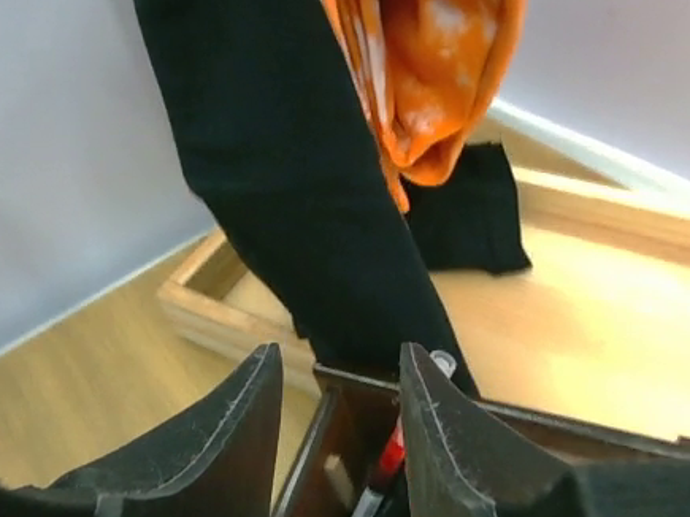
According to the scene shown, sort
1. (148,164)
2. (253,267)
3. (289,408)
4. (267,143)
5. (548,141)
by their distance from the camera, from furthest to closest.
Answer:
(548,141), (148,164), (289,408), (253,267), (267,143)

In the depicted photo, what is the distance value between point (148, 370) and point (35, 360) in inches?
4.06

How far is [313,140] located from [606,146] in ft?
1.609

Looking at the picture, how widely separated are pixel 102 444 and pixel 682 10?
21.60 inches

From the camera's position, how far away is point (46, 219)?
1.810 feet

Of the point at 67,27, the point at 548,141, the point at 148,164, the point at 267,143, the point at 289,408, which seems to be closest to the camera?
the point at 267,143

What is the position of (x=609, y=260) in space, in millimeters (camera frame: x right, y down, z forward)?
(210, 2, 486)

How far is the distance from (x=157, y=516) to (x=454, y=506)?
0.098 ft

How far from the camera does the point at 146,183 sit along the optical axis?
1.937 feet

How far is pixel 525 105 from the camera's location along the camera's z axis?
682 mm

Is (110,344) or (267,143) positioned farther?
(110,344)

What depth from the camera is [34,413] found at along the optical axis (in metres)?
0.474

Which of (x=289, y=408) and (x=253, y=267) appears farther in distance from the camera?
(x=289, y=408)

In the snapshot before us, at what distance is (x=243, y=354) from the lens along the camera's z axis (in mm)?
459

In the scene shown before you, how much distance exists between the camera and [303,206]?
223mm

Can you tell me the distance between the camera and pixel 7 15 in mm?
453

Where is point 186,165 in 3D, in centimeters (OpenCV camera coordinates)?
(-5.4, -3.1, 21.4)

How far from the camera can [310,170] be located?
0.217 m

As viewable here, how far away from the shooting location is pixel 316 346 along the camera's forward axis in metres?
0.288

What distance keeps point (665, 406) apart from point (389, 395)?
224 mm

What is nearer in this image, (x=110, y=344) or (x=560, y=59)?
(x=110, y=344)

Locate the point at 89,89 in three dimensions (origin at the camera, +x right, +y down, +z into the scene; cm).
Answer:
(-20.8, -13.7, 51.5)

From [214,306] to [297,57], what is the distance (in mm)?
282
